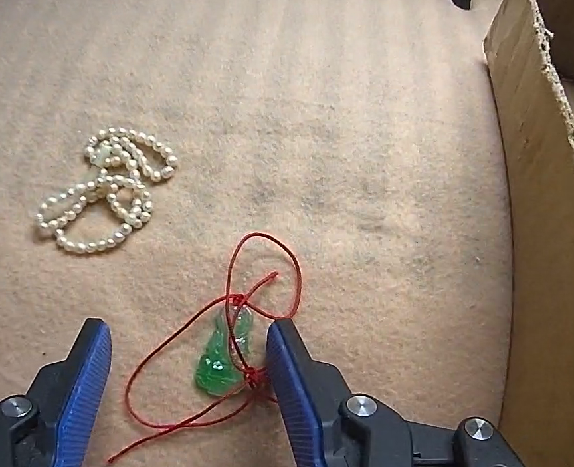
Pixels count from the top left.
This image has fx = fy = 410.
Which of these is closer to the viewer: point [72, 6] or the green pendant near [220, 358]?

green pendant near [220, 358]

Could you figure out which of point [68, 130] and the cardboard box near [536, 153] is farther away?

point [68, 130]

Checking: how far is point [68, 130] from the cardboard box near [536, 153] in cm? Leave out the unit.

19.1

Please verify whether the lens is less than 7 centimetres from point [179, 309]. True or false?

false

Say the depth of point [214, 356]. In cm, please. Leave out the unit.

12.9

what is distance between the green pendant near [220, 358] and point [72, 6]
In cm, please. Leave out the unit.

21.6

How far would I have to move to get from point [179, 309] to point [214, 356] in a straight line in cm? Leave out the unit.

2.1

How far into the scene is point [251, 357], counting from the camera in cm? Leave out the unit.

13.0

